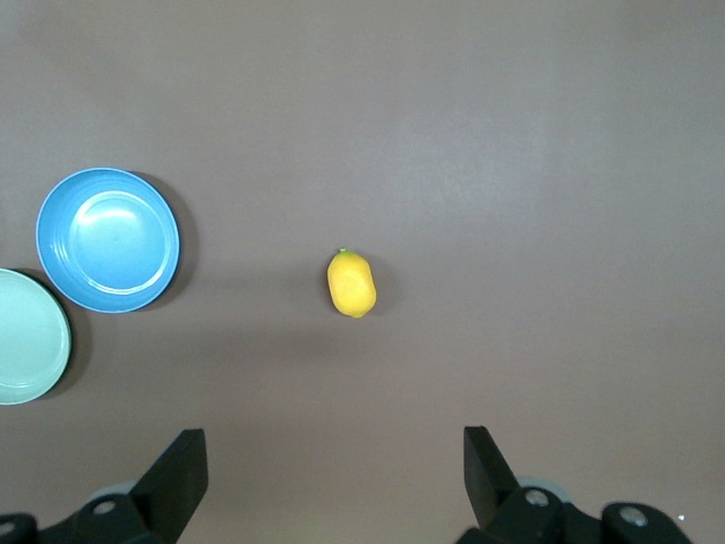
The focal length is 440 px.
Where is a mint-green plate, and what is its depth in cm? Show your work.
Location: (34, 323)
Opposite edges: (35, 281), (35, 398)
Apparent span = 398 - 281 = 117 px
Real span: about 17.1 cm
Depth = focal length * real span / apparent span = 440 * 17.1 / 117 = 64.3 cm
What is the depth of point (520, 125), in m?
0.574
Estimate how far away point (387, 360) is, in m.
0.623
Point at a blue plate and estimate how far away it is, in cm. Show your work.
Location: (107, 232)
Opposite edges: (55, 188), (160, 293)
Apparent span = sqrt((160 - 55)^2 + (293 - 188)^2) = 148 px
Real span: about 19.7 cm
Depth = focal length * real span / apparent span = 440 * 19.7 / 148 = 58.6 cm
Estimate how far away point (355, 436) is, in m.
0.640
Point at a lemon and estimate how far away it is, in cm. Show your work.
Location: (354, 294)
Opposite edges: (342, 248), (359, 316)
Apparent span = sqrt((359 - 342)^2 + (316 - 248)^2) = 70 px
Real span: about 9.2 cm
Depth = focal length * real span / apparent span = 440 * 9.2 / 70 = 57.8 cm
